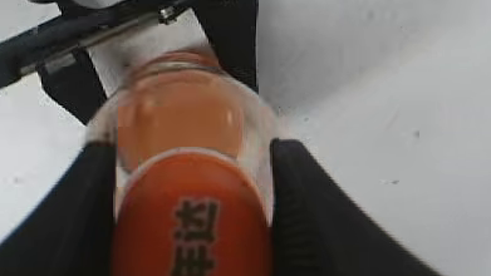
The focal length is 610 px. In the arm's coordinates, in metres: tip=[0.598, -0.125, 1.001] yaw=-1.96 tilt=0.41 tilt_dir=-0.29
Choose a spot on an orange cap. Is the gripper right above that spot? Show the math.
Orange cap: at (192, 260)
Going straight down, the gripper lands at: (195, 192)
Gap right in the picture ≈ 0.000 m
Gap up in the picture ≈ -0.007 m
Picture right, in the arm's axes = (cos(yaw), sin(yaw)) = (cos(-1.96), sin(-1.96)) = (-0.379, -0.925)
Picture up, in the arm's axes = (-sin(yaw), cos(yaw)) = (0.925, -0.379)
Move = gap right × picture right + gap up × picture up = 0.000 × (-0.379, -0.925) + (-0.007) × (0.925, -0.379) = (-0.006, 0.003) m
Target = tip + move = (0.598, -0.125) + (-0.006, 0.003) = (0.592, -0.122) m
Length of the move = √((-0.006)² + 0.003²) = 0.007 m
Lined up (within 0.02 m)? 0.007 < 0.02, so yes
